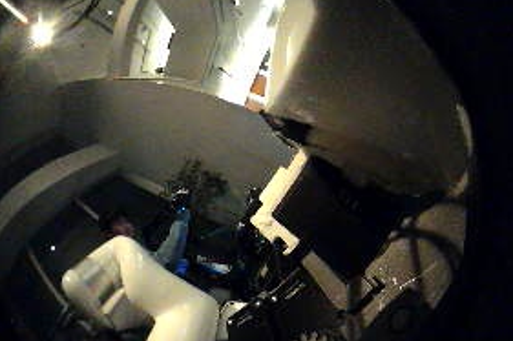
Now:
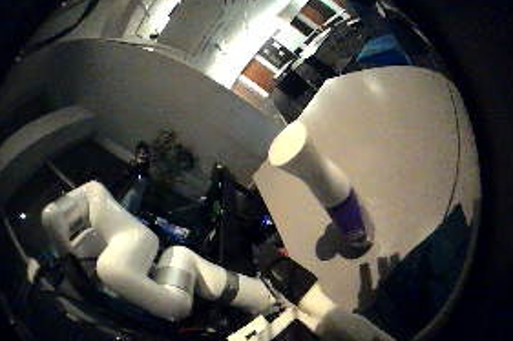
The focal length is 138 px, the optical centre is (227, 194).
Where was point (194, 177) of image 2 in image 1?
[225, 202]
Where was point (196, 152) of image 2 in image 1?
[224, 177]
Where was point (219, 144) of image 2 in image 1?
[247, 165]
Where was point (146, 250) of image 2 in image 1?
[207, 327]
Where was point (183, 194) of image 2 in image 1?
[216, 220]
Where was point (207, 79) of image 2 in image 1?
[222, 101]
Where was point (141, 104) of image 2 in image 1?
[162, 137]
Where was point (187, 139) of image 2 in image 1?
[213, 165]
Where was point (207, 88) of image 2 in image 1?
[224, 111]
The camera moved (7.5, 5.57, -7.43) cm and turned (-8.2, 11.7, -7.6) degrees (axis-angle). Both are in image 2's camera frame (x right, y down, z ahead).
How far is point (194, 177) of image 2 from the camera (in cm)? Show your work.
In image 1: (225, 202)
Lens distortion: small
Without the rotation = (225, 202) rotated by (8.2, -11.7, 7.6) degrees = (197, 180)
Disparity in x = 197 - 194 = 3 px, too small to triangulate
Estimated depth ≈ 242.6 cm
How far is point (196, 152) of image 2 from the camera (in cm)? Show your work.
In image 1: (224, 177)
Lens distortion: small
Without the rotation = (224, 177) rotated by (8.2, -11.7, 7.6) degrees = (199, 154)
Disparity in x = 199 - 196 = 3 px, too small to triangulate
Estimated depth ≈ 214.6 cm
